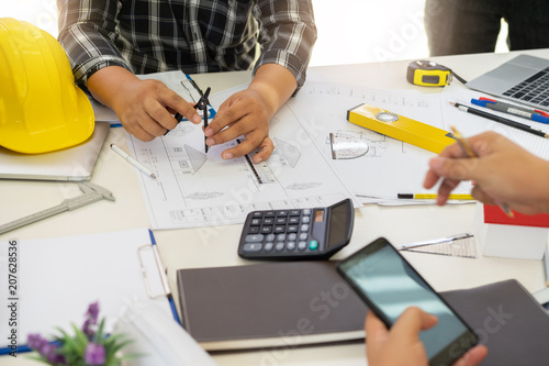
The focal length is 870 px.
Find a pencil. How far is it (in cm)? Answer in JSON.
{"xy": [472, 155], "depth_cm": 109.1}
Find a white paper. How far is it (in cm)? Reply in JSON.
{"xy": [232, 179], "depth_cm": 132.0}
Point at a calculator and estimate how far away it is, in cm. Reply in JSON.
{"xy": [297, 232], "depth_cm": 116.2}
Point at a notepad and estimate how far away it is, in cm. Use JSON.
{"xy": [269, 305], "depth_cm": 104.5}
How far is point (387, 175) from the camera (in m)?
1.330
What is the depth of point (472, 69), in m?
1.743
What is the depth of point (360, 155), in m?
1.388
